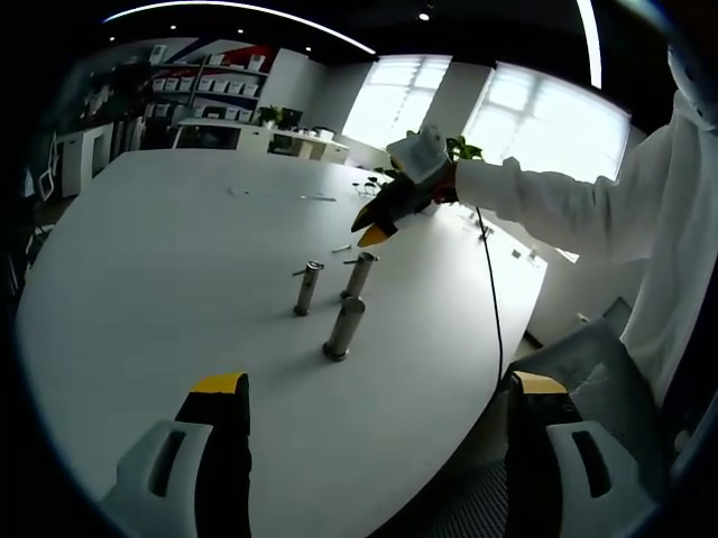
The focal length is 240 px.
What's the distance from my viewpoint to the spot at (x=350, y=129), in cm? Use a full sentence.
The spot at (x=350, y=129) is at a depth of 372.7 cm.
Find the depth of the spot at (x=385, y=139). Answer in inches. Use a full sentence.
The camera is separated from the spot at (x=385, y=139) by 127.8 in.
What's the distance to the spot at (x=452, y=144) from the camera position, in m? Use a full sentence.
Seen from the camera, the spot at (x=452, y=144) lies at a depth of 0.789 m.
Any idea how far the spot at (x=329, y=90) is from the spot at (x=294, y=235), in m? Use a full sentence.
The spot at (x=294, y=235) lies at a distance from the spot at (x=329, y=90) of about 5.423 m.
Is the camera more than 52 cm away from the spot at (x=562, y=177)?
No
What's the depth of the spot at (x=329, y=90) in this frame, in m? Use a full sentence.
From the lens, the spot at (x=329, y=90) is about 3.992 m away.
